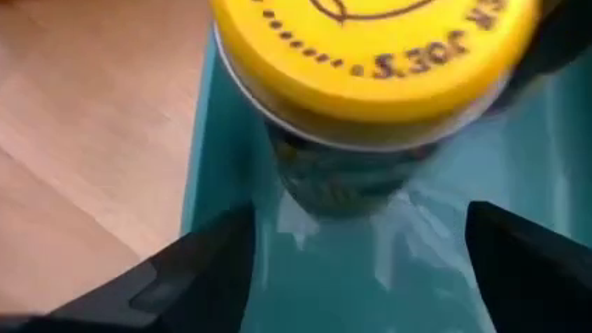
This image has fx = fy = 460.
Please estimate how far the spot at pixel (554, 211) lies from the spot at pixel (451, 238). (in cm) Reply in plain English. Around 4.0 cm.
Please tell me the depth of the spot at pixel (332, 301) as seen from the camera. (in cm) Reply in plain English. The spot at pixel (332, 301) sits about 16.4 cm away.
depth of the spot at pixel (18, 199)
(in cm) Reply in plain English. Roughly 17.9 cm from the viewpoint.
Looking at this photo, is the spot at pixel (451, 238) farther from the camera than the spot at pixel (538, 304)? Yes.
Find the real distance, not the image one, between the spot at pixel (332, 301) and the spot at pixel (251, 186). (in cm) Reply in plain English. approx 5.0 cm
How far away from the viewer does the spot at pixel (251, 186) sit in cm? Reply in plain English. Looks like 16.6 cm.
Please compare the spot at pixel (116, 49) and the spot at pixel (554, 211) and say which is nearer to the camera. Reply in plain English. The spot at pixel (554, 211) is nearer.
Please determine how far apart the spot at pixel (18, 199) and the spot at pixel (116, 49) are. (in cm) Reply in plain English. They're about 7.0 cm apart.
